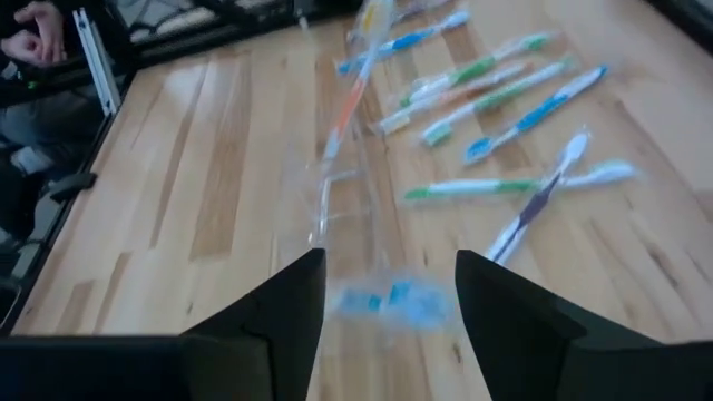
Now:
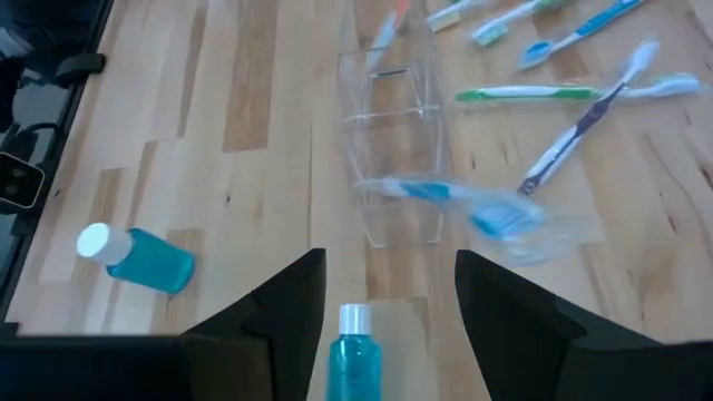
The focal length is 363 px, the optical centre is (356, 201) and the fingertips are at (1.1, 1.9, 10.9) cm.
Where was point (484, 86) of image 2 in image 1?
[433, 182]
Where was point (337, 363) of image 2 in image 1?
out of view
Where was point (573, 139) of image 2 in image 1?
[518, 230]
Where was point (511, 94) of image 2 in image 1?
[457, 189]
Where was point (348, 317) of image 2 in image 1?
out of view
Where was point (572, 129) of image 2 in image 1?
[516, 220]
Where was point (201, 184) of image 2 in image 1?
[165, 294]
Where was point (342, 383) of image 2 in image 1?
out of view
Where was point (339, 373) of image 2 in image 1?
out of view
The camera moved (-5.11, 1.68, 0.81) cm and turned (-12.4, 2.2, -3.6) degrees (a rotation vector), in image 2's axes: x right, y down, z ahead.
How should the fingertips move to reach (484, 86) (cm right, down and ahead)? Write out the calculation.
Same point in image 1: (433, 182)
Lens distortion: small
With the camera's turn undone = (433, 182) rotated by (12.4, -2.2, 3.6) degrees = (424, 106)
Shift in x = 424 - 484 = -60 px
Pixels from centre = 424 - 356 = 68 px
Depth = (focal length * move right - pixels from centre * move ahead) / shift = (363 * (-5.11) - 68 * 0.81) / (-60) = (-1854.93 - 55.08) / (-60) = -1910.01 / (-60) = 31.8 cm
Right of the camera = (x - centre x) * depth / focal length = (484 - 356) * 31.8 / 363 = 11.2 cm
Down from the camera = (y - centre y) * depth / focal length = (86 - 201) * 31.8 / 363 = -10.1 cm
From the fingertips = (right, down, depth) - fingertips = (11.2, -10.1, 31.8) - (1.1, 1.9, 10.9) = (10.1, -12.0, 20.9) cm
Would the fingertips close on that exact spot? no
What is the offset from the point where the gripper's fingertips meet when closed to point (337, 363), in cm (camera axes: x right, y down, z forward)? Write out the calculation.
Same point in image 1: out of view, so can't triangulate
Estimated depth ~ 23.5 cm
Right of the camera = (x - centre x) * depth / focal length = (337 - 356) * 23.5 / 363 = -1.2 cm
Down from the camera = (y - centre y) * depth / focal length = (363 - 201) * 23.5 / 363 = 10.5 cm
From the fingertips = (right, down, depth) - fingertips = (-1.2, 10.5, 23.5) - (1.1, 1.9, 10.9) = (-2.3, 8.6, 12.6) cm
Would the fingertips close on that exact spot? no
